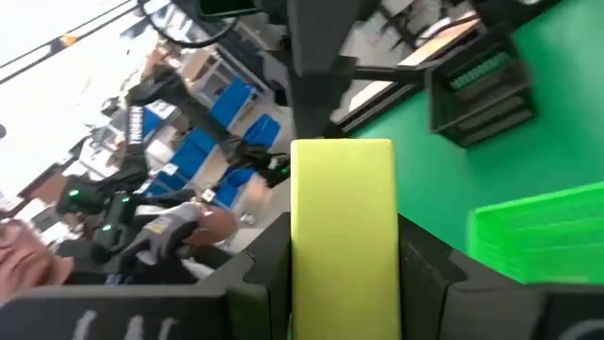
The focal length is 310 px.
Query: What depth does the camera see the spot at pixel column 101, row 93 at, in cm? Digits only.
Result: 304
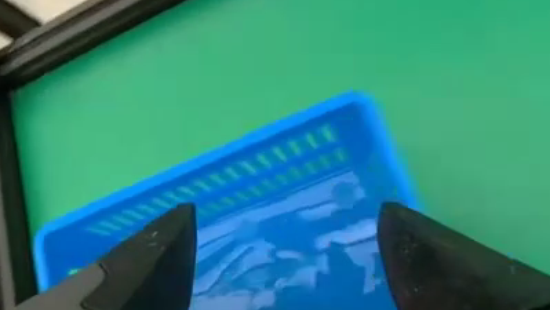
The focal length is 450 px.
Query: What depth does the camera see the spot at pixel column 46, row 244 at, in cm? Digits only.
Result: 18
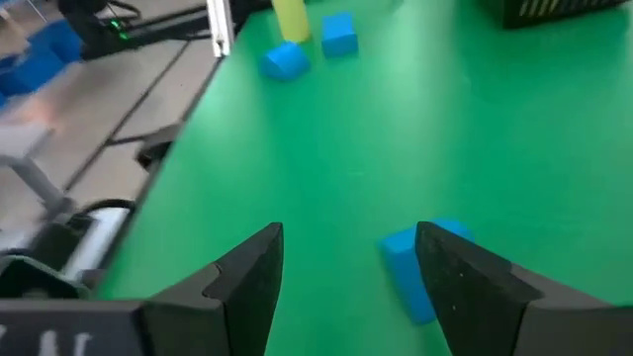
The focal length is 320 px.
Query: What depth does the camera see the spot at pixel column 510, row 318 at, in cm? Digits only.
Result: 6
